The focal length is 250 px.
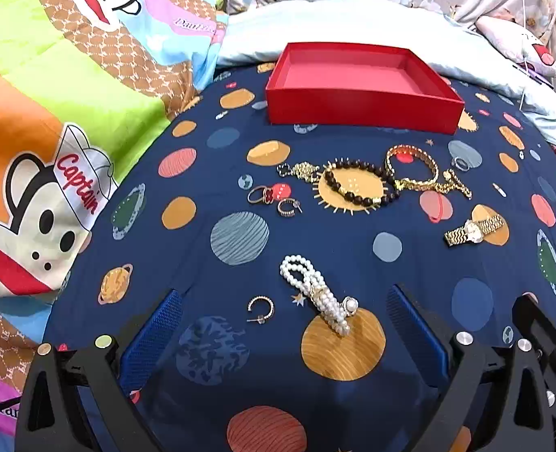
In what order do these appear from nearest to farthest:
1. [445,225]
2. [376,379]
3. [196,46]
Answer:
[376,379]
[445,225]
[196,46]

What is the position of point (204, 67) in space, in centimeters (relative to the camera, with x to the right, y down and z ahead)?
(-14.8, -31.1, 40.7)

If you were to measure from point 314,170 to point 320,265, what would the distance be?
0.329 ft

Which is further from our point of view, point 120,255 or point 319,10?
point 319,10

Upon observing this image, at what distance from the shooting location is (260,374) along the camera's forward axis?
0.137m

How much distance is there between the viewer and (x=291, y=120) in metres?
0.278

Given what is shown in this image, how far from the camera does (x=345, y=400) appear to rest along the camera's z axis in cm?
12.1

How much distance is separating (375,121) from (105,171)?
335 millimetres

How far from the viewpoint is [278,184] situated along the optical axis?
0.229 m

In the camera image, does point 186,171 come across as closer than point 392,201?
No

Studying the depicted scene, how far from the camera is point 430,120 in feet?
0.783

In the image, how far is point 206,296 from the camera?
0.566 ft

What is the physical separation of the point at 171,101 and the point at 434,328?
0.429m

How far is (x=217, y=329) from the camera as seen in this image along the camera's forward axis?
15.8 centimetres

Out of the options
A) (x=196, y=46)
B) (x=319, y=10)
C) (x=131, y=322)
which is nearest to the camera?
(x=131, y=322)

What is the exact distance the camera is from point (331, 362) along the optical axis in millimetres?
138

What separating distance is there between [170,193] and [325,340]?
19.9 centimetres

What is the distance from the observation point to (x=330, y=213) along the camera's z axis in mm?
203

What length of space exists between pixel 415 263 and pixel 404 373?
3.23 inches

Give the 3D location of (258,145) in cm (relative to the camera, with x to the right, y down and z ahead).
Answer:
(-2.2, -8.9, 26.7)

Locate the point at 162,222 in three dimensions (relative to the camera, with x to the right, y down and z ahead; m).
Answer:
(-0.108, -0.002, 0.218)

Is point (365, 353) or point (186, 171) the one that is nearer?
point (365, 353)

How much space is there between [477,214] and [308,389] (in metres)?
0.212
